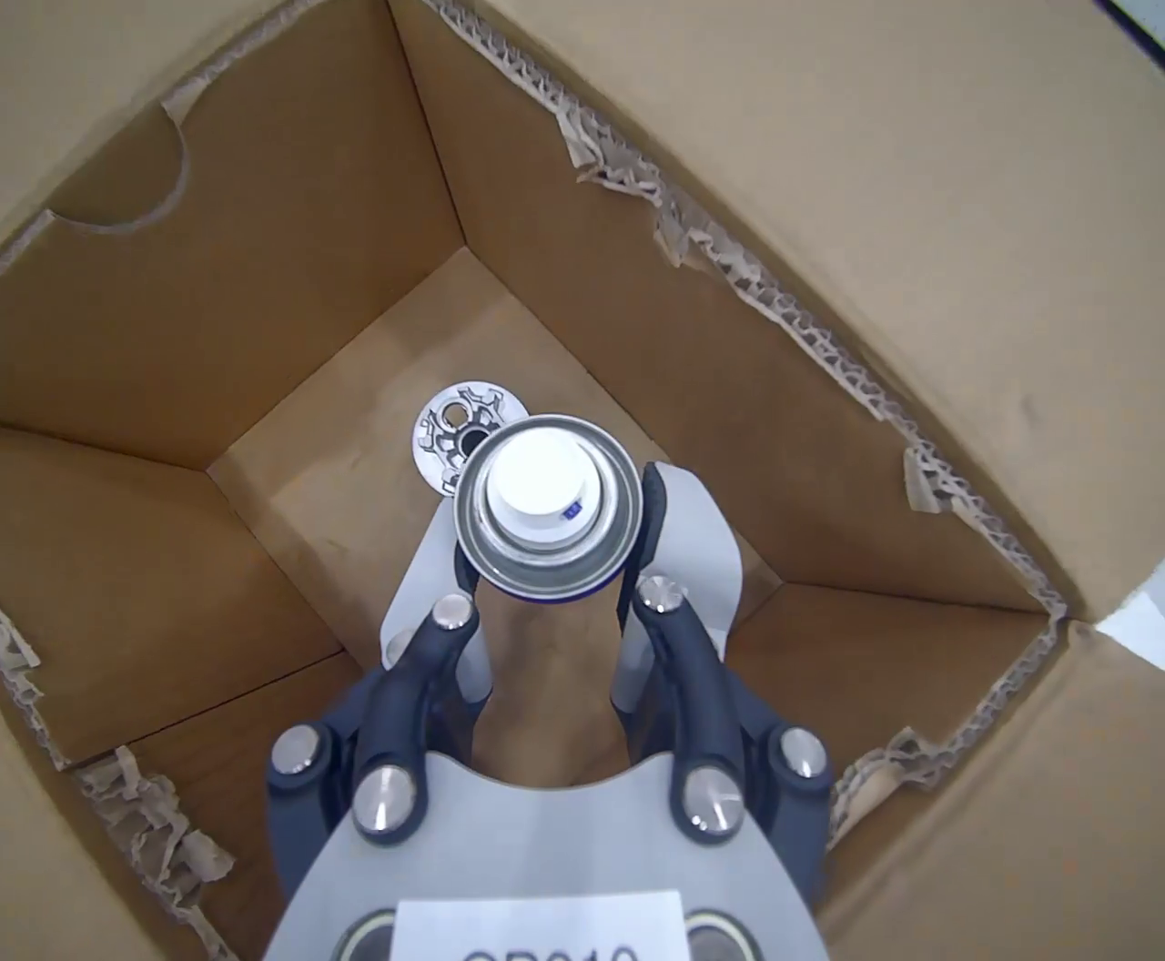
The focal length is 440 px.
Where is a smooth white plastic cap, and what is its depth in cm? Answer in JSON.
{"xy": [532, 483], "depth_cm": 8.8}
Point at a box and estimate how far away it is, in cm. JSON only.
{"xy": [819, 227], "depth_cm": 11.3}
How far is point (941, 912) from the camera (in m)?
0.089
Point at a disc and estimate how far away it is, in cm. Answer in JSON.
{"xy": [446, 428], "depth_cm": 21.3}
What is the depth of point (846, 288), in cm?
11.2
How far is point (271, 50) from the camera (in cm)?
13.4
